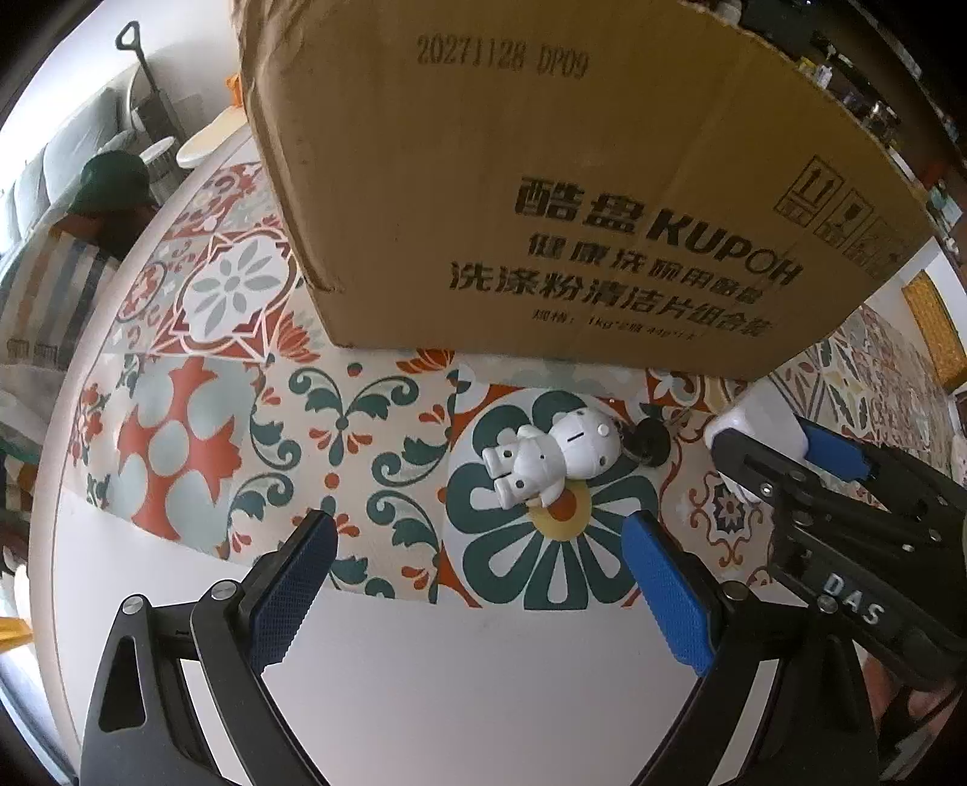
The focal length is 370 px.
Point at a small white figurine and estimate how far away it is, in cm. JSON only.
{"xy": [582, 446], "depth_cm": 12.4}
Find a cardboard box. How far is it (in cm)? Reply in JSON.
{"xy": [629, 184], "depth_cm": 7.3}
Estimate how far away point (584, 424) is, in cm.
12.6
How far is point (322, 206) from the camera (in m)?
0.081
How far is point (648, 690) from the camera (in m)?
0.112
